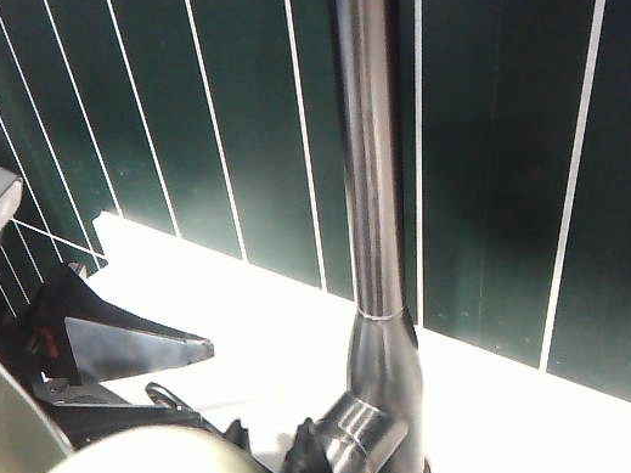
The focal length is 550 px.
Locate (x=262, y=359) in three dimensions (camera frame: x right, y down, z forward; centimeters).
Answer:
(-4.2, 9.7, 44.0)

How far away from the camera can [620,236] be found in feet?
0.844

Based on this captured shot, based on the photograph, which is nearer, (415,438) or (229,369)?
(415,438)

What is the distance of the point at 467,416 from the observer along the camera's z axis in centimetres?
37.6

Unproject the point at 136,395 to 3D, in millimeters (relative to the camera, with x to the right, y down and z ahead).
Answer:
(-135, 120, 426)

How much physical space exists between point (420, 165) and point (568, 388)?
0.515ft

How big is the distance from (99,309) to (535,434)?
0.881 ft

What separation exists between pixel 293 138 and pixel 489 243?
0.138 m

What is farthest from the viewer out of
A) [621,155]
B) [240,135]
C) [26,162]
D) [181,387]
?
[26,162]

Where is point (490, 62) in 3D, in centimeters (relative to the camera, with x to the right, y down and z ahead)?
(8.0, -8.0, 25.1)

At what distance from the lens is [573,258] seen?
0.916ft

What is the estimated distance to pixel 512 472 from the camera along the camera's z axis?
341mm

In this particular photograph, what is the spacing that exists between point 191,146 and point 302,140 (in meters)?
0.111

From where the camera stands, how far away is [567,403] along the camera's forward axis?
31.9 cm

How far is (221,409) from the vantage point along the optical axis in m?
0.406

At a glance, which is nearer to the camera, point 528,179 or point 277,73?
point 528,179

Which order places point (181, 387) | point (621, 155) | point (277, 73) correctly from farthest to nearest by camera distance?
1. point (181, 387)
2. point (277, 73)
3. point (621, 155)

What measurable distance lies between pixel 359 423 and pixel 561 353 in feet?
0.418

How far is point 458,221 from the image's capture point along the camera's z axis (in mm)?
308

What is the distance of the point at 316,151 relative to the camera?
13.58 inches

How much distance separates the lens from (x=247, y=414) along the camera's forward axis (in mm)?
400

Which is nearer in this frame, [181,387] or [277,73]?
[277,73]

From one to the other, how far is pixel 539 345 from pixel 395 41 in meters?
0.216
